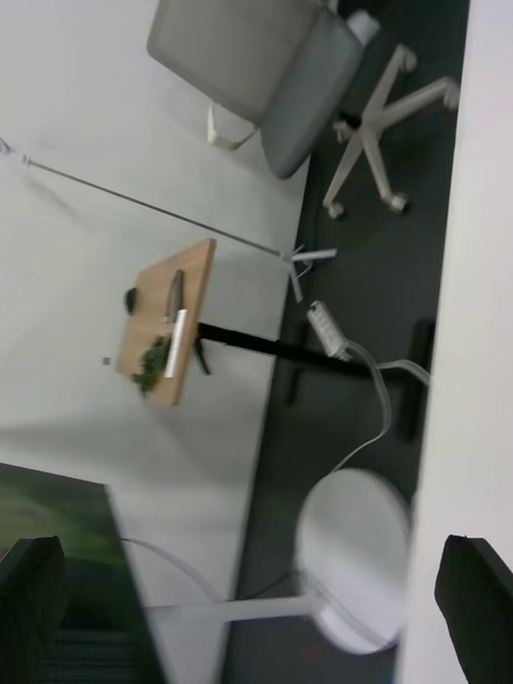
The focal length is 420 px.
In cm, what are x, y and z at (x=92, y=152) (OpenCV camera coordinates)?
(-64.8, -76.3, 166.6)

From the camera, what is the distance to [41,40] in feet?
5.163

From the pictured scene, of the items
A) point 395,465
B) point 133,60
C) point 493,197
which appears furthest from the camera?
point 133,60

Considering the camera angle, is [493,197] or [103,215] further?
[103,215]

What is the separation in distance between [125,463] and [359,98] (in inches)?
76.82

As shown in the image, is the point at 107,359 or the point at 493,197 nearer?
the point at 493,197

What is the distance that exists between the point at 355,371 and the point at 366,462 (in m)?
0.312

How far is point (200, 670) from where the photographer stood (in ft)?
6.127

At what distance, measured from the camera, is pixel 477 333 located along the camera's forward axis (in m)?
0.405

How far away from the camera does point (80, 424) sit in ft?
5.425

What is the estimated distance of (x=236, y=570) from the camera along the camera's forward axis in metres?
1.976

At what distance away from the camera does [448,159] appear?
4.588ft

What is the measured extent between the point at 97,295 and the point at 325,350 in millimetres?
950

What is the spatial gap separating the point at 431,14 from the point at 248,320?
4.740ft

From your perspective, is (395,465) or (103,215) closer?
(395,465)

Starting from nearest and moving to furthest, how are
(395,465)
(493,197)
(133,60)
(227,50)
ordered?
(493,197), (395,465), (227,50), (133,60)

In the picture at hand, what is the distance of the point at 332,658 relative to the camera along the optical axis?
1.368 meters

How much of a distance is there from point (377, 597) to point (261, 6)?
1.945 metres

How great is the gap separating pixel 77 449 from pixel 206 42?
5.306 feet

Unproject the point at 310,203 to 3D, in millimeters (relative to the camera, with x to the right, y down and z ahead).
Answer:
(283, -702, 2112)

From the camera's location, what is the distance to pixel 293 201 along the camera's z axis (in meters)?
2.125

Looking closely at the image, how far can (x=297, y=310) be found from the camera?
200.2 cm

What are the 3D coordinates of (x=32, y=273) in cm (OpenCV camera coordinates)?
(-83.6, -26.2, 157.0)
